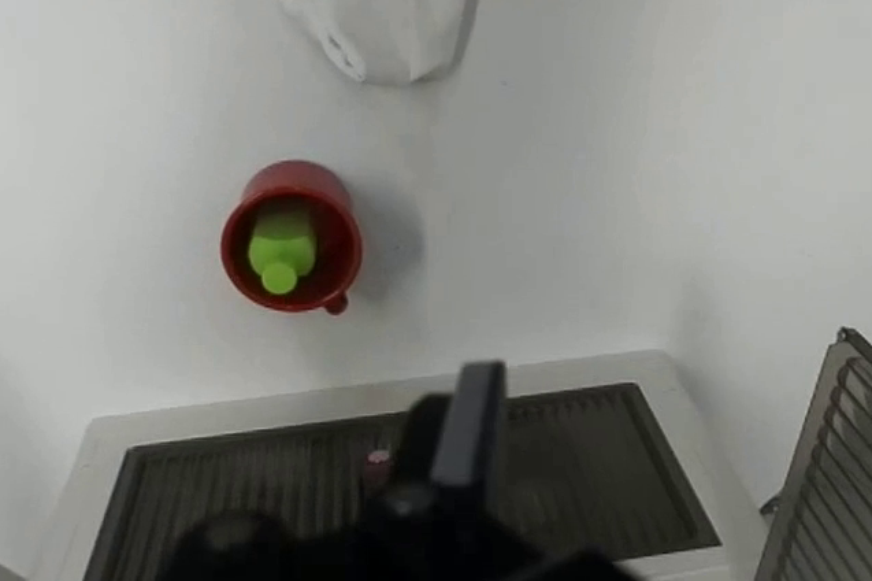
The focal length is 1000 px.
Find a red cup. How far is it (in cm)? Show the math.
Pixel: (296, 182)
Opposite edges: (289, 311), (294, 161)
Size in the image = sqrt((294 - 289)^2 + (311 - 161)^2) = 150 px
Real size: about 11.3 cm
Distance from the camera = focal length * real size / size in the image = 1000 * 11.3 / 150 = 75.3 cm
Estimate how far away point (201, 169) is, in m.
0.75
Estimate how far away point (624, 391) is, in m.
0.87
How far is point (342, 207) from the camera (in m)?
0.74
